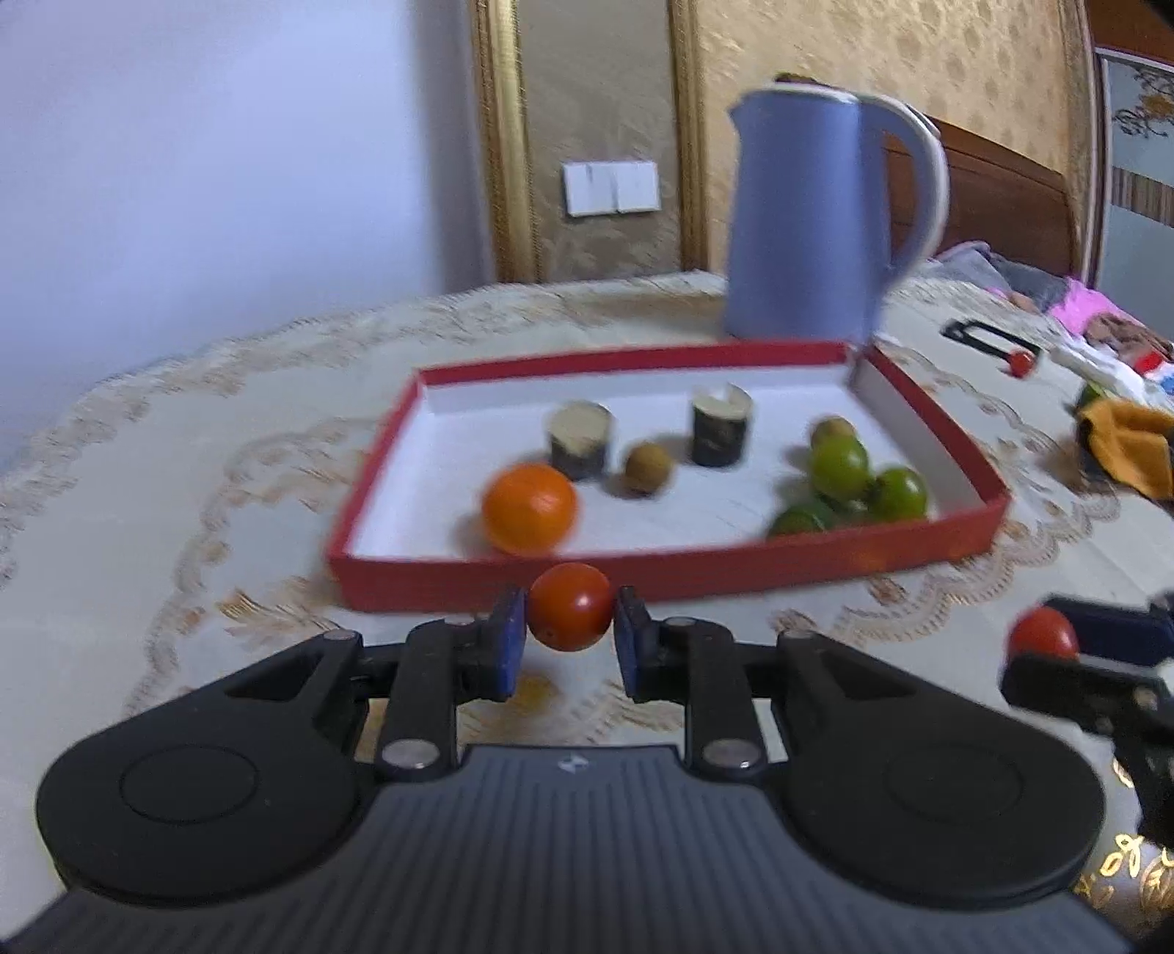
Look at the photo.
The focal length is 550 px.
If the green tomato at pixel column 837, row 468 had to be moved to sit on the centre marker, should it go left or right? -> left
Turn the photo upside down with a half-turn. Is the small brown round fruit at pixel column 650, row 465 then to the right or left of the green tomato at pixel column 837, row 468? -> right
Moving straight from the camera at a steady speed, which of the orange at pixel column 527, row 505 or the blue kettle would be reached sooner? -> the orange
The blue kettle is not as close as the orange at pixel column 527, row 505 to which side edge of the photo, right or left? -> left
Suppose the arm on whichever side of the frame is closer handles the blue kettle. Is that the right-side arm? -> yes
